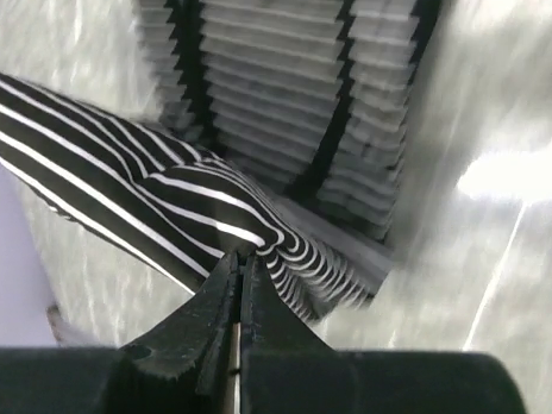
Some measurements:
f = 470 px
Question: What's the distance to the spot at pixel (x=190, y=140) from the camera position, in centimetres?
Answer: 31.9 centimetres

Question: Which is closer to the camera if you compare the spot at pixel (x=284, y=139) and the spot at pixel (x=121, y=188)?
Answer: the spot at pixel (x=121, y=188)

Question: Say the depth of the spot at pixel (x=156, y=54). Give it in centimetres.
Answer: 32.0 centimetres

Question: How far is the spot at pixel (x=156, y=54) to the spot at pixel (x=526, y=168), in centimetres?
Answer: 24.2 centimetres

